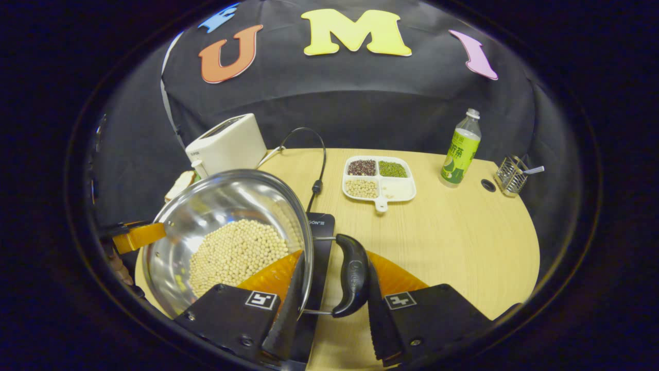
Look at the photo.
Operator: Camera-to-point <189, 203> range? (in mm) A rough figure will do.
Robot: 198
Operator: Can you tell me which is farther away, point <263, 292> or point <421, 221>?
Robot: point <421, 221>
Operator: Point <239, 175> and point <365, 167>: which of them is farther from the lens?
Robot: point <365, 167>
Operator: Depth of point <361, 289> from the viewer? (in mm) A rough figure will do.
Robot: 86
